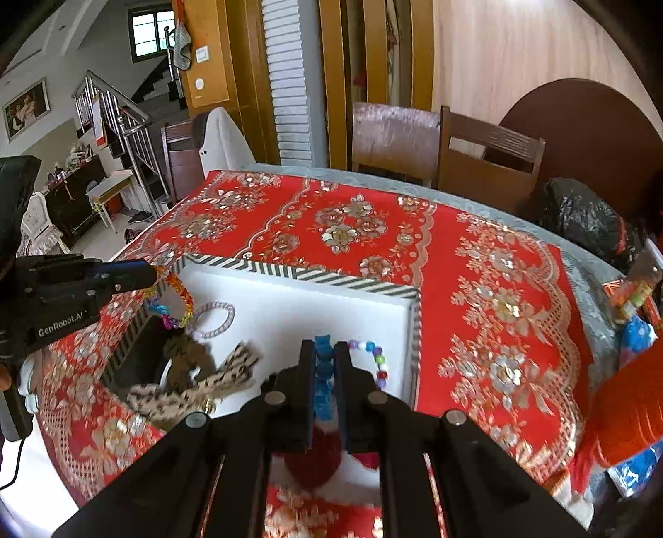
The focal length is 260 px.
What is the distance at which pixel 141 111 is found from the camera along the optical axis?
1.365 m

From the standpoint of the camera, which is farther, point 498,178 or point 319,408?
point 498,178

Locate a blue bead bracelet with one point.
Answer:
(323,373)

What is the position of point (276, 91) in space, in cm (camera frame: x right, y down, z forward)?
(-19.6, -85.8, 88.7)

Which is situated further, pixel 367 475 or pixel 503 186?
pixel 503 186

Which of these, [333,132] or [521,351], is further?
[333,132]

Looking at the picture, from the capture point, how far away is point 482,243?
373mm

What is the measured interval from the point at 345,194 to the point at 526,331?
1.333 ft

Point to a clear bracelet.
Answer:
[214, 319]

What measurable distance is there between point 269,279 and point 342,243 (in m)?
0.130

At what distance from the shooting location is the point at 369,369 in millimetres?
245

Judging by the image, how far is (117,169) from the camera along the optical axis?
6.348 feet

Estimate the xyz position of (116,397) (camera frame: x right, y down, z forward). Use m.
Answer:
(-0.222, 0.125, 0.188)

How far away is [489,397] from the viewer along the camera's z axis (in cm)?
20.6

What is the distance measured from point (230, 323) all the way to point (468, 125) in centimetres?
85.9

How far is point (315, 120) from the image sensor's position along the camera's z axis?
998 millimetres

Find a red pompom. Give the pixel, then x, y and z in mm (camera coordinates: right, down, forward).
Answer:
(315, 459), at (-4, 145, 172)

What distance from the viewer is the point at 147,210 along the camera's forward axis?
2113 millimetres

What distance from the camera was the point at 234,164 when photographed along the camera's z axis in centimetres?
89.7

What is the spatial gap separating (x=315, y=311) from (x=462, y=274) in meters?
0.218

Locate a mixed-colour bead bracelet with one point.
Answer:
(377,360)
